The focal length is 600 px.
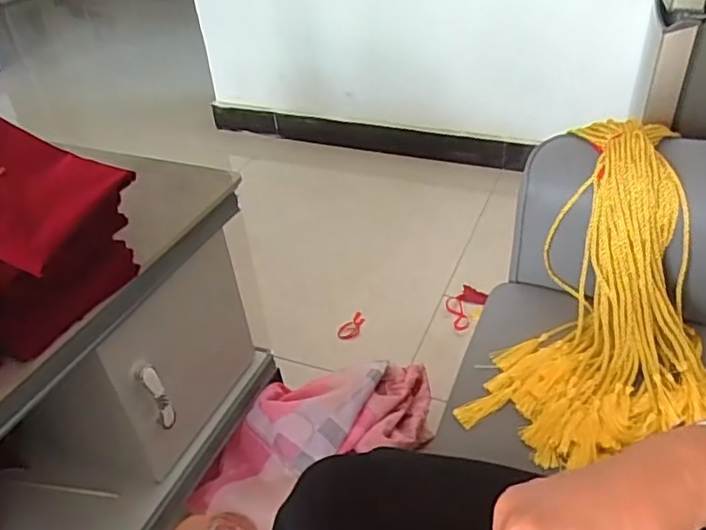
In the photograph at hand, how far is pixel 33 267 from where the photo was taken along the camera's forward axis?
0.54 meters

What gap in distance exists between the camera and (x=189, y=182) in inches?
32.11

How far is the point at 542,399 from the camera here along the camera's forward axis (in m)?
0.60

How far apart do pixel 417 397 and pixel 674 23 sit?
731 mm

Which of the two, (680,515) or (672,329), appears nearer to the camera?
(680,515)

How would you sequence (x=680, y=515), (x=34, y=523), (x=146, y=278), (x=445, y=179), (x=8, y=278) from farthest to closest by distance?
(x=445, y=179) > (x=34, y=523) > (x=146, y=278) > (x=8, y=278) > (x=680, y=515)

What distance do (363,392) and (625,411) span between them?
0.48m

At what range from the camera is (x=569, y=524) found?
0.27 meters

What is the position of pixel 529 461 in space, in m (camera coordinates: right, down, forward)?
(0.170, 0.189, 0.564)

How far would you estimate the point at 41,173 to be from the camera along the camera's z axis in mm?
608

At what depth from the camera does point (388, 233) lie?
1.96 metres

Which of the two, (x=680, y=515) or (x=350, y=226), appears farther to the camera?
(x=350, y=226)

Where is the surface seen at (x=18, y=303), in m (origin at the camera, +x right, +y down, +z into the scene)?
(-0.302, 0.035, 0.562)

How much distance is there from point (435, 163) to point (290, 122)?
470 millimetres

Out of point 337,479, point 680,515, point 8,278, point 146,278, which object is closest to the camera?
point 680,515

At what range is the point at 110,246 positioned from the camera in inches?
24.67

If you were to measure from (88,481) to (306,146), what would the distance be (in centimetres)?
130.4

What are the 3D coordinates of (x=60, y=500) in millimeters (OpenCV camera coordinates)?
(-399, 323, 843)

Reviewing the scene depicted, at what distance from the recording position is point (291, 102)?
1885 millimetres

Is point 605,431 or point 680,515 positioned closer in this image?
point 680,515

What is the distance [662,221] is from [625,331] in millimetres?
126

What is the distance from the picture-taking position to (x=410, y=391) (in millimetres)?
1018

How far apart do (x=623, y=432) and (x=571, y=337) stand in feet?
0.43
